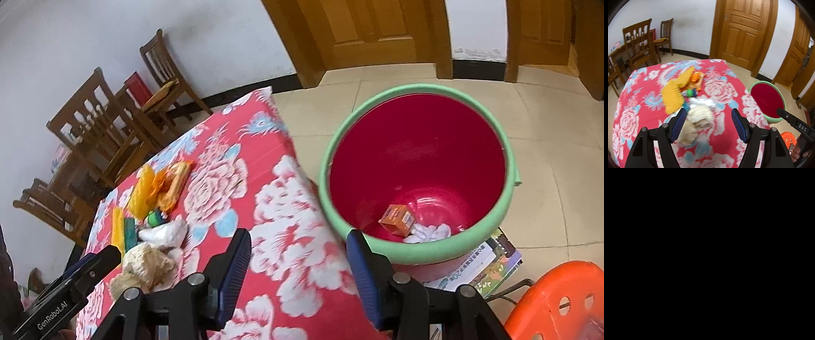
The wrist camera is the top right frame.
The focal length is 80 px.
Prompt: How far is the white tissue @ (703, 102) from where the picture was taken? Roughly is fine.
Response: 21 centimeters

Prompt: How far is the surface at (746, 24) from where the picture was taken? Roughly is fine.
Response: 95 centimeters

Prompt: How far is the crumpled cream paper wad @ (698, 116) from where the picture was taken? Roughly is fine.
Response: 15 centimeters

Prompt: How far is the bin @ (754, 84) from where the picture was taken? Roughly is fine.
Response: 37 centimeters

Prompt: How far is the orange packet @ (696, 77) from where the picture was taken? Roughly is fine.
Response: 25 centimeters

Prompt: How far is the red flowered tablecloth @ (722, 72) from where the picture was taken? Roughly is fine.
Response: 36 centimeters

